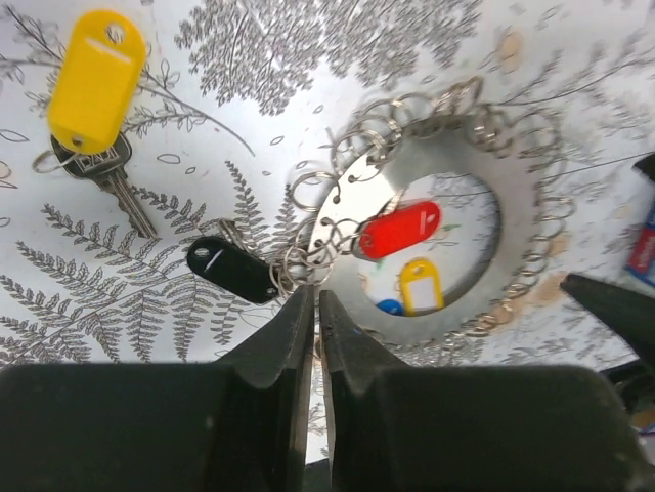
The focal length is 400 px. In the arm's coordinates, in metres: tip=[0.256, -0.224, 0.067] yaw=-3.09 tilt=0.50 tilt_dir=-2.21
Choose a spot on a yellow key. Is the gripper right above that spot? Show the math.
Yellow key: pixel (94, 77)
Where the gripper would land: (282, 239)
Error right in the picture ≈ -0.063 m
Error up in the picture ≈ 0.074 m
Picture right, in the arm's axes = (cos(yaw), sin(yaw)) = (cos(-3.09), sin(-3.09)) = (-0.999, -0.052)
Picture up, in the arm's axes = (-sin(yaw), cos(yaw)) = (0.052, -0.999)
Move = error right * picture right + error up * picture up = -0.063 * (-0.999, -0.052) + 0.074 * (0.052, -0.999) = (0.067, -0.071) m
New position = tip + move = (0.256, -0.224) + (0.067, -0.071) = (0.323, -0.295) m
Length of the move = sqrt(0.067^2 + (-0.071)^2) = 0.098 m
Lined up (within 0.02 m)? 0.098 >= 0.02, so no
